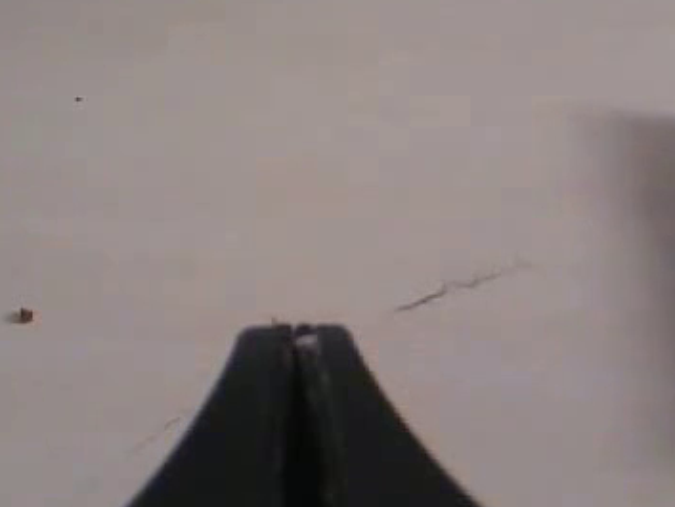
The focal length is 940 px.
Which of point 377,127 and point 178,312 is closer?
point 178,312

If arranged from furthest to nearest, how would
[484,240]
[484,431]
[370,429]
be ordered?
1. [484,240]
2. [484,431]
3. [370,429]

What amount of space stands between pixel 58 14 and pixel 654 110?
376 millimetres

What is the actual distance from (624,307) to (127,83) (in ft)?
0.988

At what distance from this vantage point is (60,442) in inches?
13.45

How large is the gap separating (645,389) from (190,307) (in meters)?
0.177

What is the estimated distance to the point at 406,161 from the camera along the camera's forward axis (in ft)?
1.537

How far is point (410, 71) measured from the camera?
535 mm

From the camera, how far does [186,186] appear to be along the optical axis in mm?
455

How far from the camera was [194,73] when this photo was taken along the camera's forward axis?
0.539 m

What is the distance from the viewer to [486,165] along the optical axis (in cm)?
46.4

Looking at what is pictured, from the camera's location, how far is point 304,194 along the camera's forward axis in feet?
1.475

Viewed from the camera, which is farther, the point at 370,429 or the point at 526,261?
the point at 526,261

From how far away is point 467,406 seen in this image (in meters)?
0.350

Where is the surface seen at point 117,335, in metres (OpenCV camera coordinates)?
(-0.089, 0.033, 0.381)

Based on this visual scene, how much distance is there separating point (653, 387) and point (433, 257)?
102 mm

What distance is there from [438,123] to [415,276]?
0.120 metres

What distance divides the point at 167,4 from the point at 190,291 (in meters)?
0.284

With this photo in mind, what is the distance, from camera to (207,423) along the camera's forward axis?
0.092m

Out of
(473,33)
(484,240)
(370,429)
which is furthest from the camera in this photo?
(473,33)

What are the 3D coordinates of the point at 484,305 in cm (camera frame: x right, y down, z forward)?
(5.9, 2.0, 39.0)

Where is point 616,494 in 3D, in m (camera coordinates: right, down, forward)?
(0.089, 0.076, 0.323)
